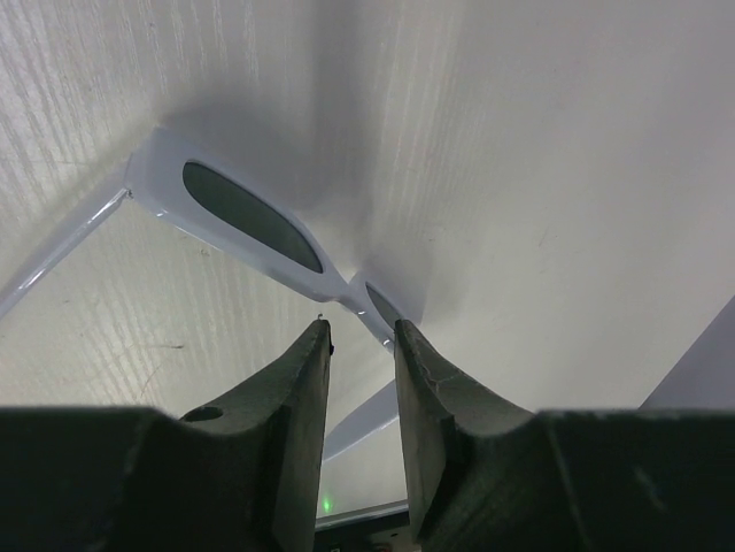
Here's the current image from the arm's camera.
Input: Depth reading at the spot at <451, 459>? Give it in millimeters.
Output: The depth is 52 millimeters.
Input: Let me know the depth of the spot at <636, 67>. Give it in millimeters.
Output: Roughly 154 millimeters from the viewpoint.
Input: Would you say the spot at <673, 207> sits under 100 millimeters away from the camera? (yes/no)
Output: no
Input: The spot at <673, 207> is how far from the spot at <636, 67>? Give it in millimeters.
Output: 81 millimeters
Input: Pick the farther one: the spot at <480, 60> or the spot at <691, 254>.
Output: The spot at <691, 254> is further.
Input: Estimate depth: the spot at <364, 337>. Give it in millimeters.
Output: About 213 millimeters from the camera.
